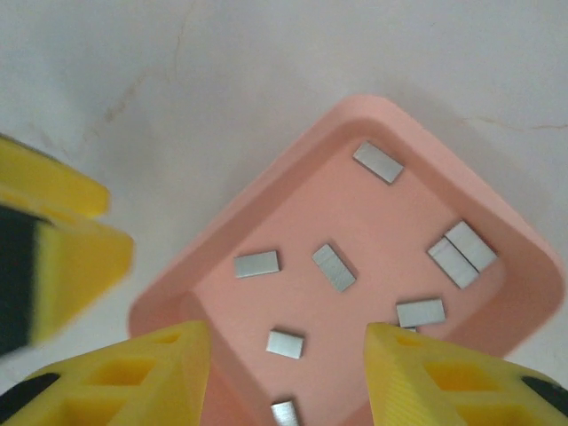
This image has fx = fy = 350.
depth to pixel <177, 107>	237 mm
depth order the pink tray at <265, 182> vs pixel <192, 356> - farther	The pink tray at <265, 182>
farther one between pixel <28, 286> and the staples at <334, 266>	The staples at <334, 266>
